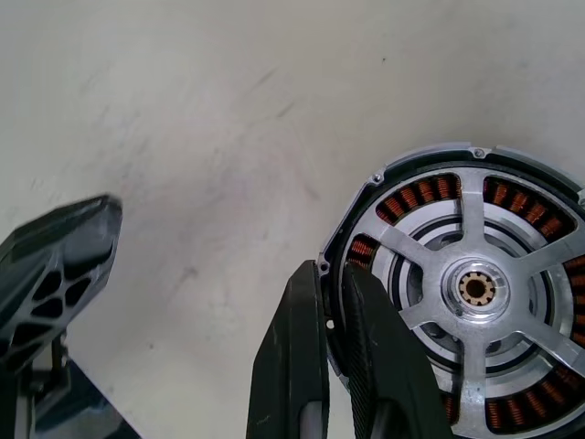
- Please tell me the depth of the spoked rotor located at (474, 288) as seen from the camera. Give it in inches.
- 3.6 in
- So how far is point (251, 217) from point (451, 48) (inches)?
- 4.3 in
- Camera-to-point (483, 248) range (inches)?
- 3.6 in
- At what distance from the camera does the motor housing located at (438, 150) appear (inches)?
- 3.9 in
